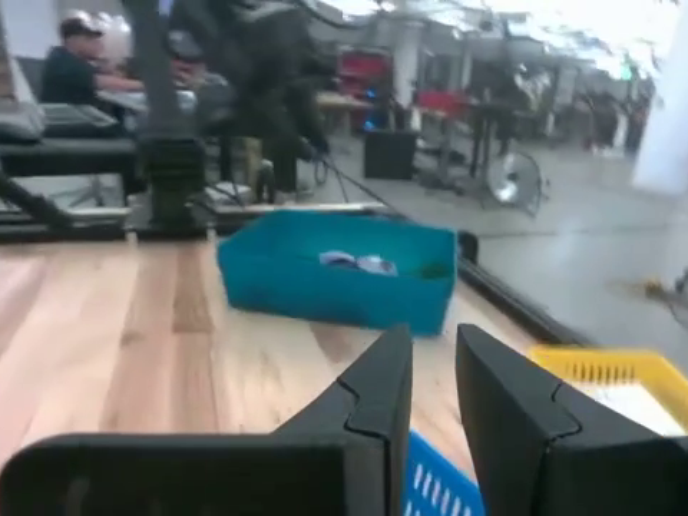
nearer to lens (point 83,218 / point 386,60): point 83,218
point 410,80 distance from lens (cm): 369.0
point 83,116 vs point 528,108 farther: point 528,108
